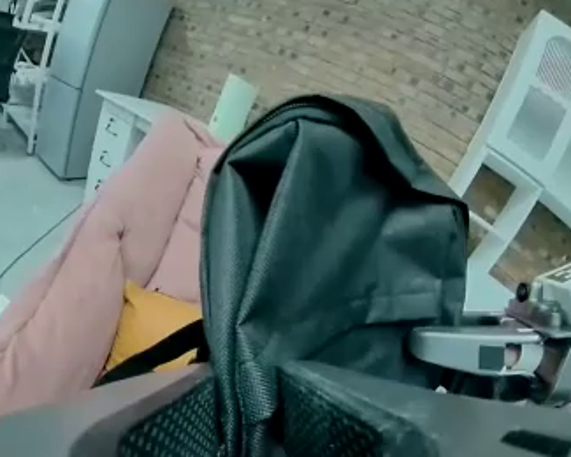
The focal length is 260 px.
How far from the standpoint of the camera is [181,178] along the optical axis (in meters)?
0.544

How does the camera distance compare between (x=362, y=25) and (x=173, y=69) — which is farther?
(x=173, y=69)

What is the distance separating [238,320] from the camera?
0.099m

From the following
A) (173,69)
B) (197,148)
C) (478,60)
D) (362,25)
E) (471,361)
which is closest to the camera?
(471,361)

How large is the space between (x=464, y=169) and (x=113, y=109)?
5.504ft

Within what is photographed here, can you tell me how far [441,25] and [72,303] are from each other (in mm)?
1740

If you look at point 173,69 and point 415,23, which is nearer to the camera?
point 415,23

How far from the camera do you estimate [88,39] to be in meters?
1.136

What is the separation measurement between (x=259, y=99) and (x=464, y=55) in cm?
111.5

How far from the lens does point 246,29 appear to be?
55.05 inches

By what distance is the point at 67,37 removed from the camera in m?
1.196

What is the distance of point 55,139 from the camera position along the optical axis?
1.421 meters

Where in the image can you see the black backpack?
(336, 238)

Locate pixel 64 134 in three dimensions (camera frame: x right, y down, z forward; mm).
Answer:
(-1471, -652, 1375)

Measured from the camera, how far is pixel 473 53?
40.62 inches

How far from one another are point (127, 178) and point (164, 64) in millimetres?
1751

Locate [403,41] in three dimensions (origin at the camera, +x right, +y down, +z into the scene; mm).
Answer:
(610, -934, 1139)

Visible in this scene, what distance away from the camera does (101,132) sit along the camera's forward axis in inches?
48.41
